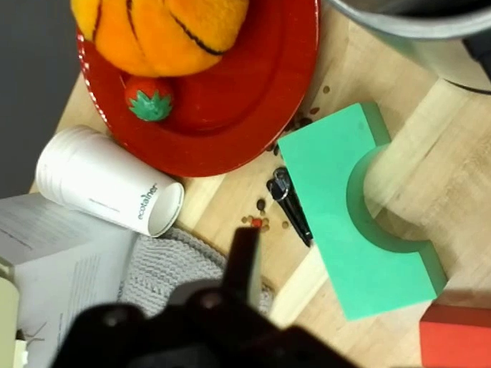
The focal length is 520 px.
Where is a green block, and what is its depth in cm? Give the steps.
Location: (386, 275)
Edges: (324, 118), (399, 307)
Apparent size = sqrt((399 - 324)^2 + (307 - 118)^2) = 203 px
Physical size: about 15.1 cm
Depth = focal length * physical size / apparent size = 520 * 15.1 / 203 = 38.7 cm
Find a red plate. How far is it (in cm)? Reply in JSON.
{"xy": [237, 99], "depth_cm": 45.7}
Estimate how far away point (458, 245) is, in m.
0.403
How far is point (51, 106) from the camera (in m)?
2.025
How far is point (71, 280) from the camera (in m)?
0.467
